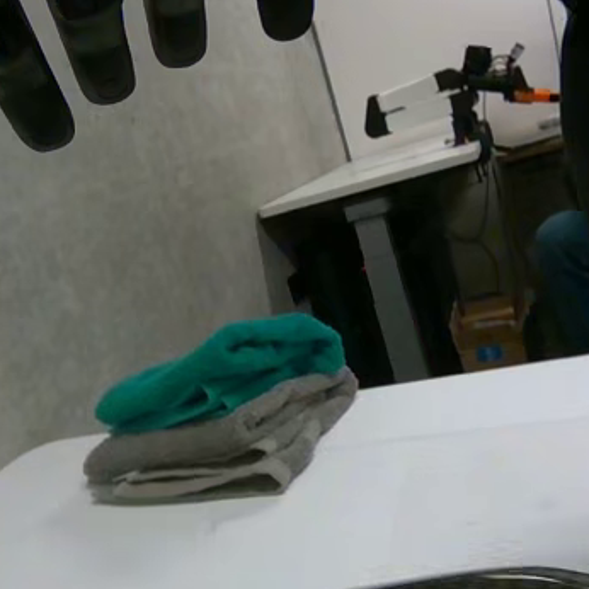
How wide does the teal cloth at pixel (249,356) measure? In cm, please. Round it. About 6 cm, judging by the image.
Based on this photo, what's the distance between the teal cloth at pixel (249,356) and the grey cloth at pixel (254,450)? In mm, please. That's roughly 81 mm.
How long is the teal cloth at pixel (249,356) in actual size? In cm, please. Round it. Around 25 cm, longest side.
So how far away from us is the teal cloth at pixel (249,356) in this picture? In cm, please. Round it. The camera is 59 cm from the teal cloth at pixel (249,356).
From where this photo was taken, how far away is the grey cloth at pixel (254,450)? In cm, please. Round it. It's roughly 58 cm from the lens.
